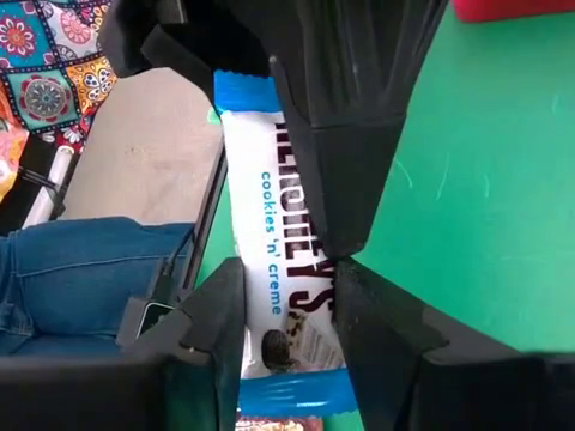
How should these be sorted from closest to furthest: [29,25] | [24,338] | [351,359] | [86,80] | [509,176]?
[351,359] < [509,176] < [24,338] < [29,25] < [86,80]

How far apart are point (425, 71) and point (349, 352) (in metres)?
0.315

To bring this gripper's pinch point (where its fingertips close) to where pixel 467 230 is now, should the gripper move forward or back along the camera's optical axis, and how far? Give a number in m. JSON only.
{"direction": "forward", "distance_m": 0.178}

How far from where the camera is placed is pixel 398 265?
29.9 cm

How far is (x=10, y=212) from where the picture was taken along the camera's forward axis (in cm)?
172.8

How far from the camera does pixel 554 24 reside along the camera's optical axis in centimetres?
31.3

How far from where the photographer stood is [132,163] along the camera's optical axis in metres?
1.756

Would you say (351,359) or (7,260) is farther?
(7,260)

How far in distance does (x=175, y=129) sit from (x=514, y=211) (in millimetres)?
1607

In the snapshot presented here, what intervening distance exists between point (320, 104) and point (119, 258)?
0.611 meters

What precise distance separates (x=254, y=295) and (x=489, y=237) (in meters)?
0.231

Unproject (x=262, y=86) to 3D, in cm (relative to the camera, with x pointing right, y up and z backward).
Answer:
(-0.7, 3.6, -11.0)

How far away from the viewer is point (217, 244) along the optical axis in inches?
14.82

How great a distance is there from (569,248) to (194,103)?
163.9 centimetres

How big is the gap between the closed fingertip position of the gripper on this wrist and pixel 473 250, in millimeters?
215

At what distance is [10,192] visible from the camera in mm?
1736

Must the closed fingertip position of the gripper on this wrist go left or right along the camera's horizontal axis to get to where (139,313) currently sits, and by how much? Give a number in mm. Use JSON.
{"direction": "left", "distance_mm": 125}

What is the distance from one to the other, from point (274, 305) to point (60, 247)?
672mm

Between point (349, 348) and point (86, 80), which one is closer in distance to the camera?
point (349, 348)

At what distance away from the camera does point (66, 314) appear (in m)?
0.615

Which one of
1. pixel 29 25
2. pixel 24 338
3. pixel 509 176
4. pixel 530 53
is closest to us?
pixel 509 176

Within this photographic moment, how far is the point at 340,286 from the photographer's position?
9.6cm

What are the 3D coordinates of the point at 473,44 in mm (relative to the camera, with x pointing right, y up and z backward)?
(152, 141, -335)

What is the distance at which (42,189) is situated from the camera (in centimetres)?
187.9

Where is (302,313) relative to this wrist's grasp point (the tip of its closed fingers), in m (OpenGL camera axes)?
(0.005, -0.007, 0.008)

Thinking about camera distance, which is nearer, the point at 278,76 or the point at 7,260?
the point at 278,76

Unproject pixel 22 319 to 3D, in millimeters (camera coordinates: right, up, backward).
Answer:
(-456, -179, -620)
